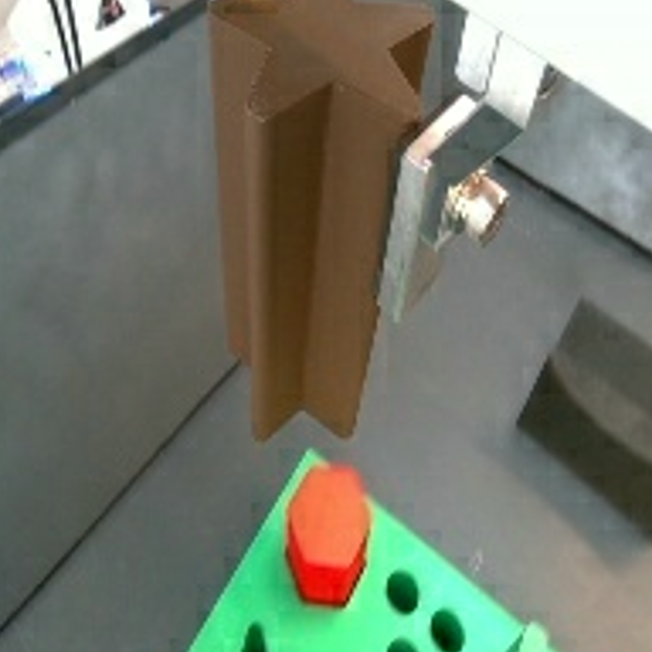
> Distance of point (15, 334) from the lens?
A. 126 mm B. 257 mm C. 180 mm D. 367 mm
D.
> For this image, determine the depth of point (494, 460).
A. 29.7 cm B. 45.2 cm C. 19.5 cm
B.
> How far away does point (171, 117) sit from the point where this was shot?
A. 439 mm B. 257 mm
A.
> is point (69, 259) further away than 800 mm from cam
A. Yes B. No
B.
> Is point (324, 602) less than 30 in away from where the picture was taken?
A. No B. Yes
B.
